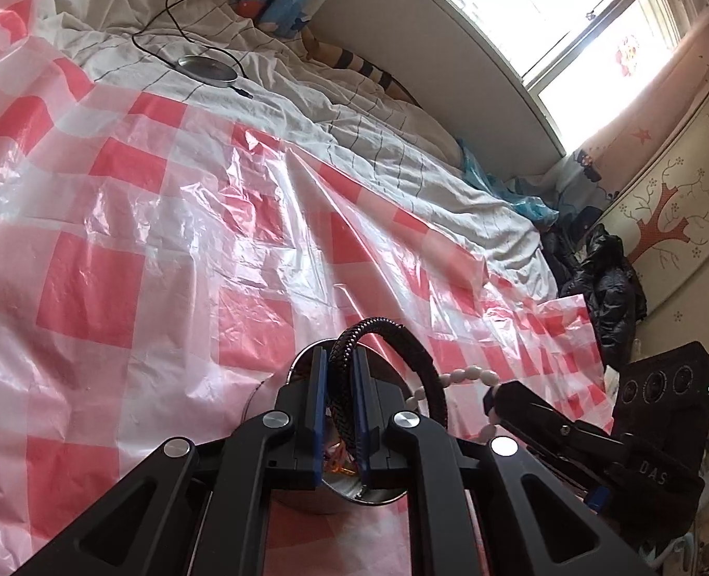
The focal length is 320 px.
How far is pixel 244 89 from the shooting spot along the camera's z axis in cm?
40.3

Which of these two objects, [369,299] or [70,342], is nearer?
[70,342]

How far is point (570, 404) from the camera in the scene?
1.686ft

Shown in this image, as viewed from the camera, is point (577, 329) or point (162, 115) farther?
point (577, 329)

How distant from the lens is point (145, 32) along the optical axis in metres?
0.321

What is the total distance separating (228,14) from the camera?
43.3 centimetres

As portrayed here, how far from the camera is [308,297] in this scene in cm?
24.8

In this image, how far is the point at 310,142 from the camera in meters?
0.450

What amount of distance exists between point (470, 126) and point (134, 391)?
3.948 ft

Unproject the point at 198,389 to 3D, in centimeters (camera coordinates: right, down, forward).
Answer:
(-7.9, 5.3, 14.5)

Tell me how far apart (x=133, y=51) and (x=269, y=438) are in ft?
1.675

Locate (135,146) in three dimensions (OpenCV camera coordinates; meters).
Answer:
(-0.169, -0.109, 0.188)

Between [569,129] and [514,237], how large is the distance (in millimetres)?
786

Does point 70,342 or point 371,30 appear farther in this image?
point 371,30

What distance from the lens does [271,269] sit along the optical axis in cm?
23.5

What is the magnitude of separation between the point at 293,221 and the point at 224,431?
0.633ft

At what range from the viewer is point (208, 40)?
0.421 m

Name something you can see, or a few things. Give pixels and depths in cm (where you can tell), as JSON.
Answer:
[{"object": "black cable", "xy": [243, 93]}, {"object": "round metal tin", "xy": [363, 497], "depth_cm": 13.1}, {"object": "black braided bracelet", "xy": [389, 349]}, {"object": "white bead bracelet", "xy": [462, 375]}]
